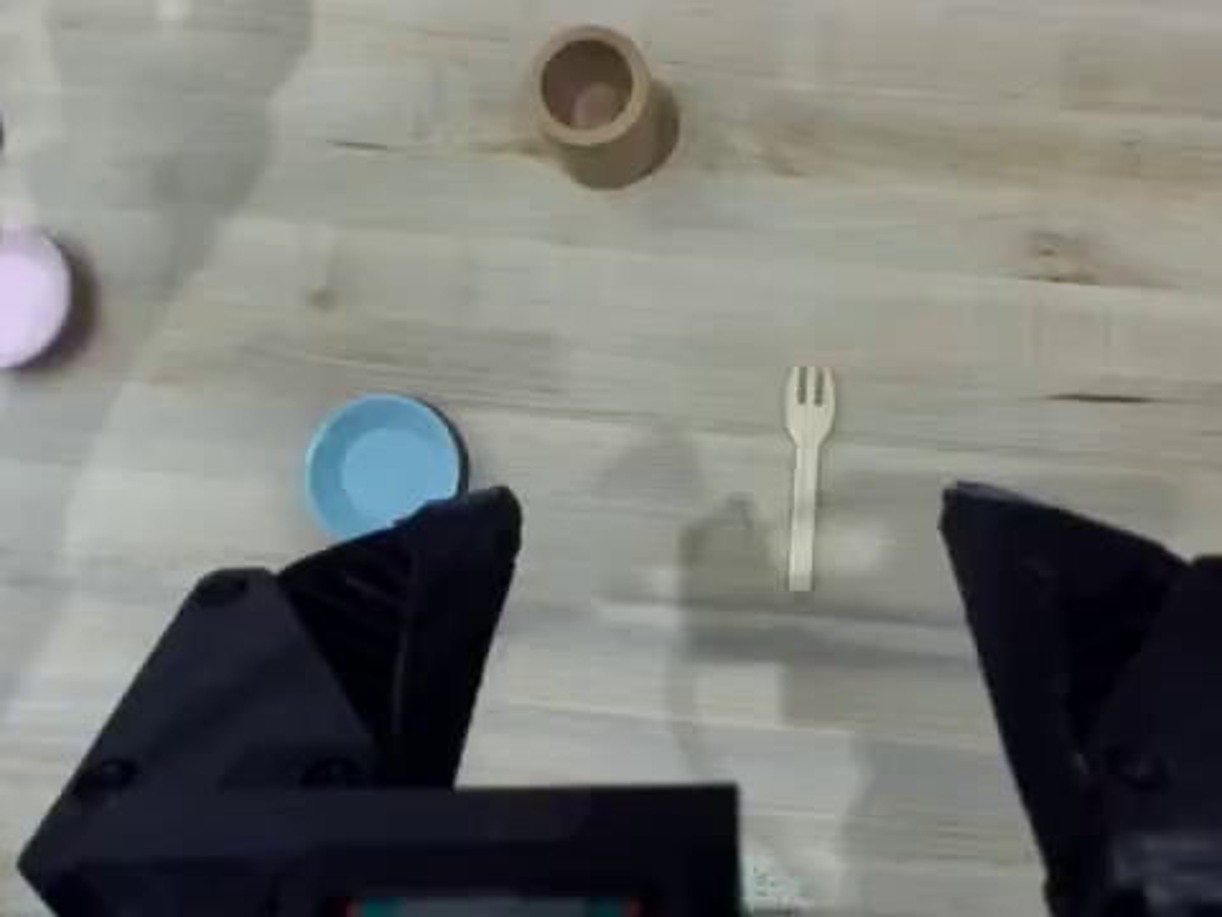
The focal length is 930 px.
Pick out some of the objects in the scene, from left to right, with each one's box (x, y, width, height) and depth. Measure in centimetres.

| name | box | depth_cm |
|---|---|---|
| teal object | [306, 395, 160, 145] | 47.7 |
| wooden cup | [530, 25, 147, 163] | 46.8 |
| wooden fork | [784, 367, 51, 224] | 47.5 |

